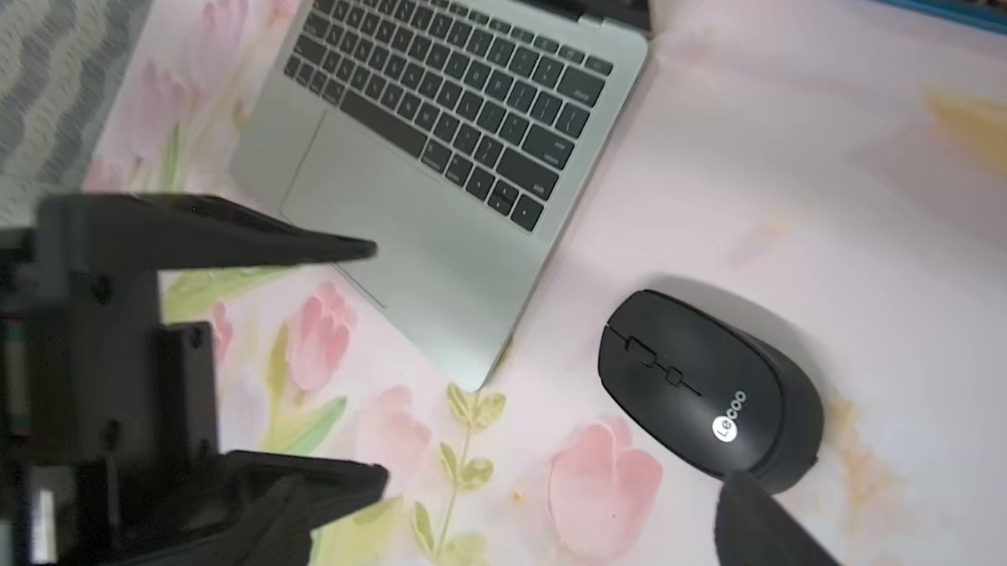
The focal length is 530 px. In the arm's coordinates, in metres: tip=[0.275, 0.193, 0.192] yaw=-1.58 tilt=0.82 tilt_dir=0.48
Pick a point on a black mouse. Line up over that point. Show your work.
Black mouse: at (705, 386)
Where the gripper would land: (671, 411)
Gap right in the image ≈ 0.016 m
Gap up in the image ≈ 0.011 m
Image right, in the arm's axes = (cos(yaw), sin(yaw)) = (cos(-1.58), sin(-1.58)) = (-0.009, -1.000)
Image up, in the arm's axes = (-sin(yaw), cos(yaw)) = (1.000, -0.009)
Move = gap right × image right + gap up × image up = 0.016 × (-0.009, -1.000) + 0.011 × (1.000, -0.009) = (0.011, -0.016) m
Goal = tip + move = (0.275, 0.193) + (0.011, -0.016) = (0.286, 0.177) m
Length of the move = √(0.011² + (-0.016)²) = 0.019 m
Lined up before moving (within 0.02 m)? 0.019 < 0.02, so yes
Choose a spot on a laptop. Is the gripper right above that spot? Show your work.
Laptop: at (460, 61)
Where the gripper would land: (671, 411)
Gap right in the image ≈ -0.128 m
Gap up in the image ≈ 0.197 m
Image right, in the arm's axes = (cos(yaw), sin(yaw)) = (cos(-1.58), sin(-1.58)) = (-0.009, -1.000)
Image up, in the arm's axes = (-sin(yaw), cos(yaw)) = (1.000, -0.009)
Move = gap right × image right + gap up × image up = -0.128 × (-0.009, -1.000) + 0.197 × (1.000, -0.009) = (0.198, 0.126) m
Goal = tip + move = (0.275, 0.193) + (0.198, 0.126) = (0.473, 0.319) m
Length of the move = √(0.198² + 0.126²) = 0.235 m
Lined up (within 0.02 m)? 0.235 ≥ 0.02, so no
